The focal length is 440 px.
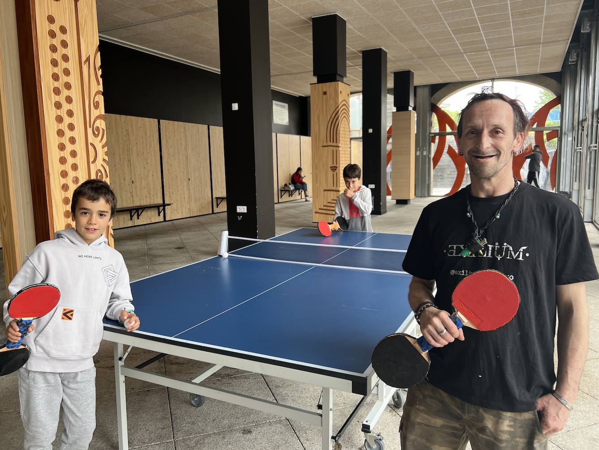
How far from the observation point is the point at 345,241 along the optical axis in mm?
4104

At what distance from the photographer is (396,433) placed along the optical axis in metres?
2.46

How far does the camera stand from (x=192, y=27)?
31.3 ft

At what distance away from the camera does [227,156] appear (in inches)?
263

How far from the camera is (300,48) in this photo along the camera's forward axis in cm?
1150

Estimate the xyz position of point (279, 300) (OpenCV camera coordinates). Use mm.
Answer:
(-107, 399, 2313)

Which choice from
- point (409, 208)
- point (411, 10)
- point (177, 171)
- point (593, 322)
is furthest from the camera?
point (409, 208)

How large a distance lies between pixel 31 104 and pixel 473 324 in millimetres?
3446

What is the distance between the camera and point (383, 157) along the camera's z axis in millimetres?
12096

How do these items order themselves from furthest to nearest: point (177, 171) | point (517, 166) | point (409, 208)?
point (517, 166)
point (409, 208)
point (177, 171)

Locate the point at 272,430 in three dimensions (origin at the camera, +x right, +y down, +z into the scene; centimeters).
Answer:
(-16, 118, 249)

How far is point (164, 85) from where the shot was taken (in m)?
11.8

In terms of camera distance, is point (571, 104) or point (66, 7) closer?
point (66, 7)

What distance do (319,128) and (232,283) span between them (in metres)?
7.95

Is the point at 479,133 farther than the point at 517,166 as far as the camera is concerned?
No

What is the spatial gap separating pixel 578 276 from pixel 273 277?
74.9 inches

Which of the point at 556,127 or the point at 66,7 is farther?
the point at 556,127

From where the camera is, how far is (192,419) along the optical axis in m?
2.62

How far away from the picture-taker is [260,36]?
6401mm

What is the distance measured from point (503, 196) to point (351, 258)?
2111 mm

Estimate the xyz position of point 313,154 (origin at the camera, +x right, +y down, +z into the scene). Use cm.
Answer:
(34, -167, 1034)

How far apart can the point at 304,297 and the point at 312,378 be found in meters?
0.88

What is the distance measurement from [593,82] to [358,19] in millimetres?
5176
